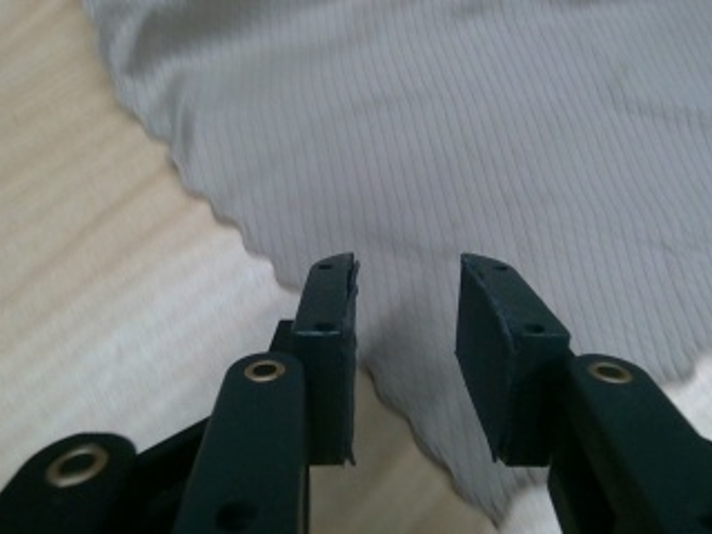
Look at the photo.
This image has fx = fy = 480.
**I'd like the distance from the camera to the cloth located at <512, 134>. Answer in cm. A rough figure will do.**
14

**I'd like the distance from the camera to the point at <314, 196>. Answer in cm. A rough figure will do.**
14

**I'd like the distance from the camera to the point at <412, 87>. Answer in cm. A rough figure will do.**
15

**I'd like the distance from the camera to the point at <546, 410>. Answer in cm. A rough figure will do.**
7

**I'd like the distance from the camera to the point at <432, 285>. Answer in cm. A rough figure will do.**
13

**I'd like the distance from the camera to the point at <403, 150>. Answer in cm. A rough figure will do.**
14

